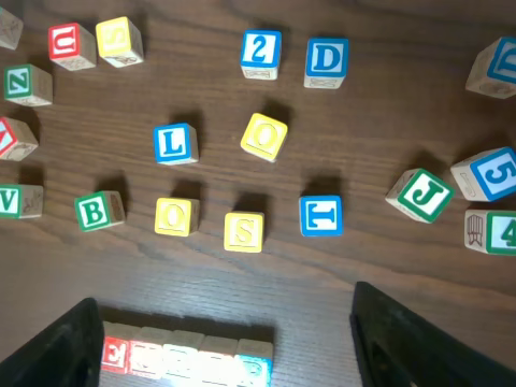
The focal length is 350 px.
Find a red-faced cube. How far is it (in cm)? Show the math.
Pixel: (72, 41)
Edges: (72, 23), (72, 70)
Size in pixels = 70 - 23 = 47 px
Physical size ~ 4.2 cm
Depth = focal length * physical size / size in pixels = 350 * 4.2 / 47 = 31.3 cm
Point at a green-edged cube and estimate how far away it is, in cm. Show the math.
Pixel: (420, 194)
Edges: (406, 214), (433, 175)
Size in pixels = sqrt((433 - 406)**2 + (214 - 175)**2) = 47 px
Physical size ~ 3.4 cm
Depth = focal length * physical size / size in pixels = 350 * 3.4 / 47 = 25.3 cm
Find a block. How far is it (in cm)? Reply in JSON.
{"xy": [504, 73], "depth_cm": 24.3}
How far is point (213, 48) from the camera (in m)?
0.315
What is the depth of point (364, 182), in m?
0.289
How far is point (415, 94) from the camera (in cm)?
28.2
